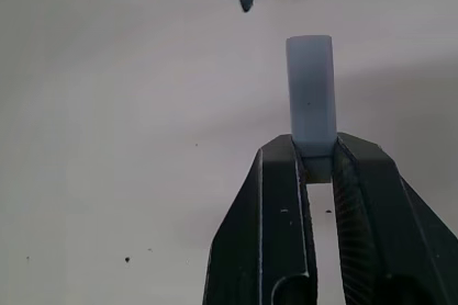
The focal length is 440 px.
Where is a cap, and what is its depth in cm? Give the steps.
Location: (311, 103)
Opposite edges: (308, 35), (316, 158)
Span in pixels = √((316 - 308)² + (158 - 35)²) = 123 px
True span ≈ 2.7 cm
Depth = focal length · true span / span in pixels = 440 · 2.7 / 123 = 9.7 cm
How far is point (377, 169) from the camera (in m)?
0.075
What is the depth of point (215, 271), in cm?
6.2
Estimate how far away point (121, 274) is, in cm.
16.1
